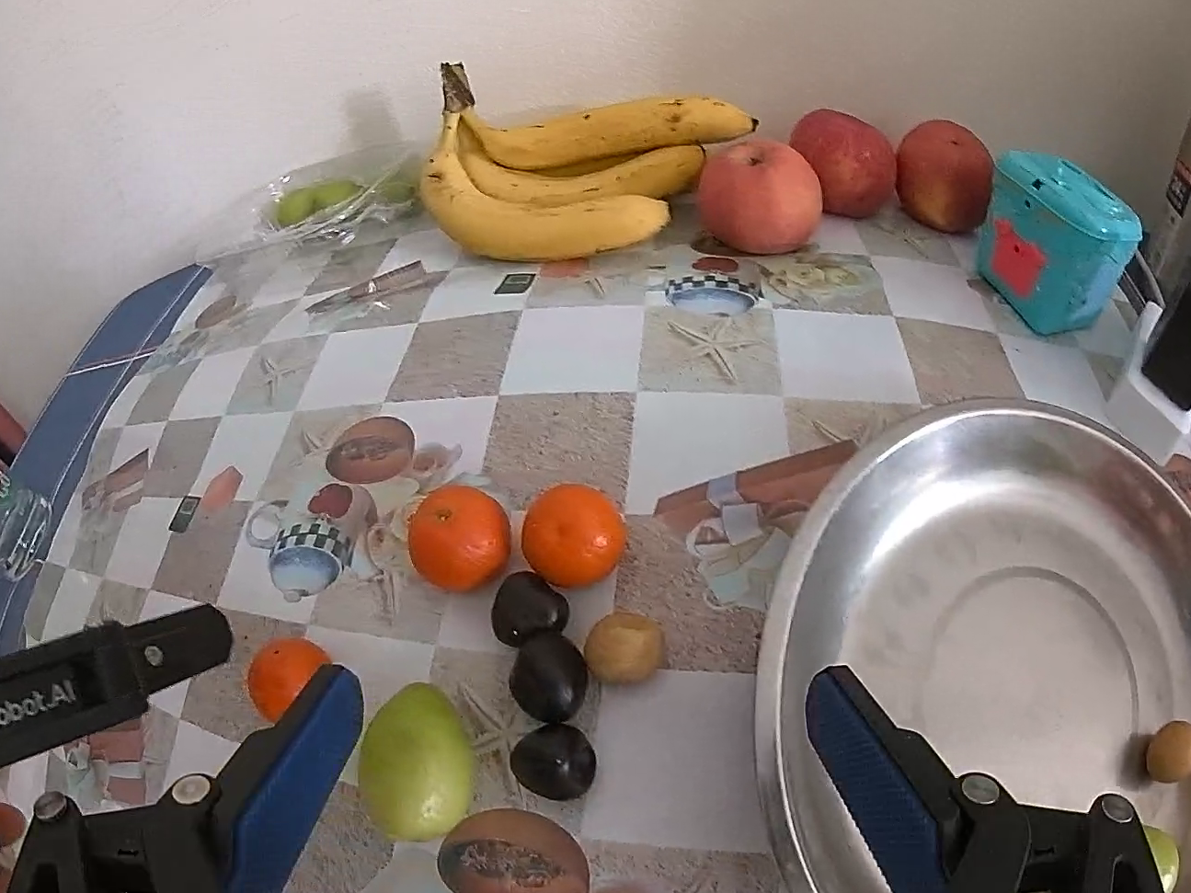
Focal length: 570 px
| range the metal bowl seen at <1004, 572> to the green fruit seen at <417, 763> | 22 cm |
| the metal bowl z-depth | 18 cm |
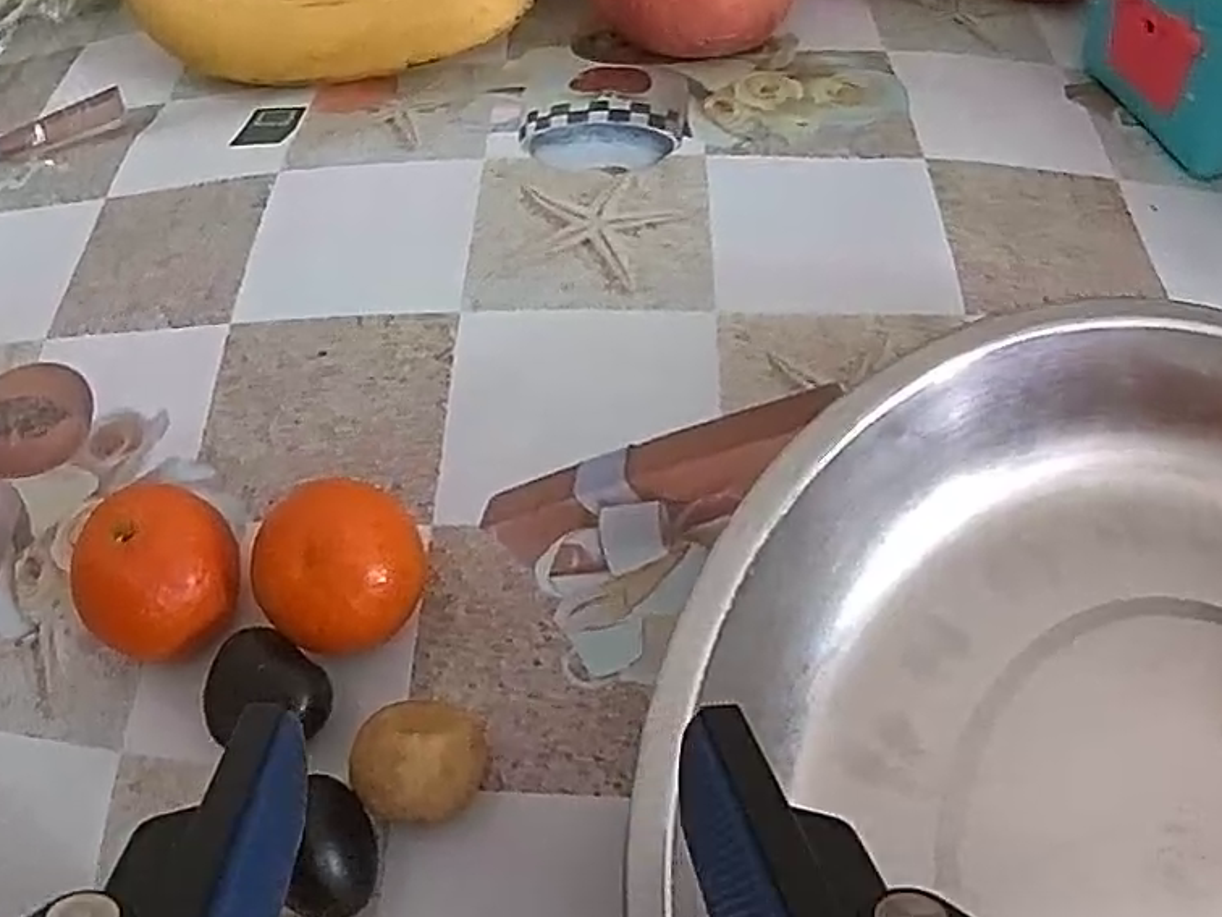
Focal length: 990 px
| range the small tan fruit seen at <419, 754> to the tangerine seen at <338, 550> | 4 cm |
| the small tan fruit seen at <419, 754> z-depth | 18 cm |
